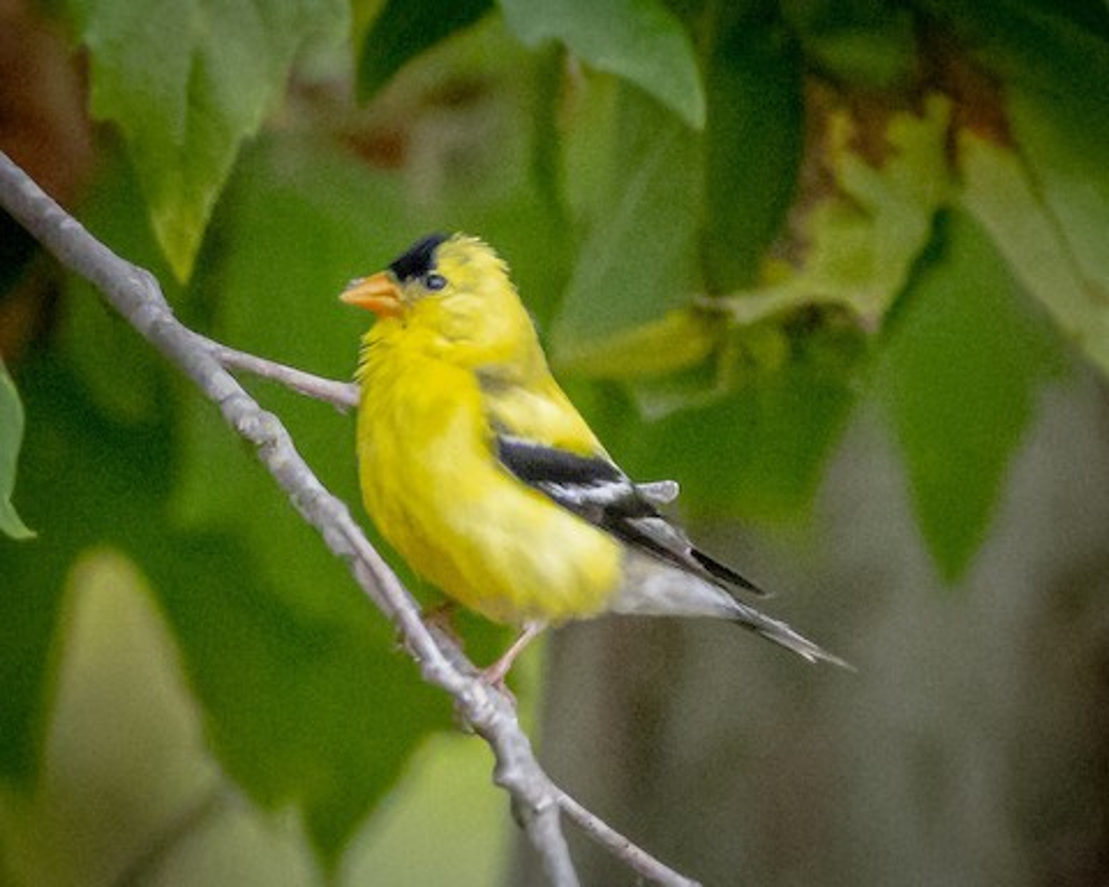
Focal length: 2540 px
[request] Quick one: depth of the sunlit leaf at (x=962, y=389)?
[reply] 582 mm
